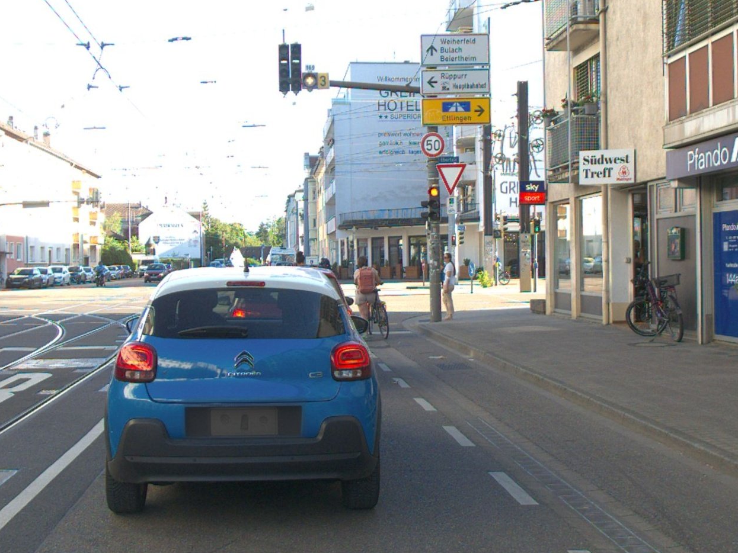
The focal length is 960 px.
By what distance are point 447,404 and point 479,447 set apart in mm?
2555

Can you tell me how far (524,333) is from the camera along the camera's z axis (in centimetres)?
1771

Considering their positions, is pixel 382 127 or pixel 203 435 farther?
pixel 382 127

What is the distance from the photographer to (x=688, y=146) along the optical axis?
14.4 meters

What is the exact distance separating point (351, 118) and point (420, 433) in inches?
2616

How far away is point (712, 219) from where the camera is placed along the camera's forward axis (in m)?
14.9

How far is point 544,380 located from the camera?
470 inches

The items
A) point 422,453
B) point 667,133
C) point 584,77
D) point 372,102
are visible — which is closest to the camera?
point 422,453

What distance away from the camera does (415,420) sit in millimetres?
9514

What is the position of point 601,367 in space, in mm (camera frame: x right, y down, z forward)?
(2982, 1120, 12374)

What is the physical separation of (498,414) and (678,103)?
692 centimetres

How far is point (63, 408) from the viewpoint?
1007 centimetres

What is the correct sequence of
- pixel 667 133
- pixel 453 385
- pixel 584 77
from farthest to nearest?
pixel 584 77
pixel 667 133
pixel 453 385

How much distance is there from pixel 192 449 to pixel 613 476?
3.22 meters

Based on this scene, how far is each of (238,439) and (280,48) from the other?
18303 millimetres

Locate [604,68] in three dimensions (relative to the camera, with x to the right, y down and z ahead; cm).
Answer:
(468, -395, 1907)

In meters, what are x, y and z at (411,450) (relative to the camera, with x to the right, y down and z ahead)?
(0.35, 1.37, 7.97)

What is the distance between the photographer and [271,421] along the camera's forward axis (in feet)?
18.1

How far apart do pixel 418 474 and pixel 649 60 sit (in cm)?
1197

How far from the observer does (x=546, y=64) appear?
23.3 meters

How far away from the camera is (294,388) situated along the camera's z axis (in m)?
5.58

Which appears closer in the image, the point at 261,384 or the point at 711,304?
the point at 261,384

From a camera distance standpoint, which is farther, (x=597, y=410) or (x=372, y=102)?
(x=372, y=102)
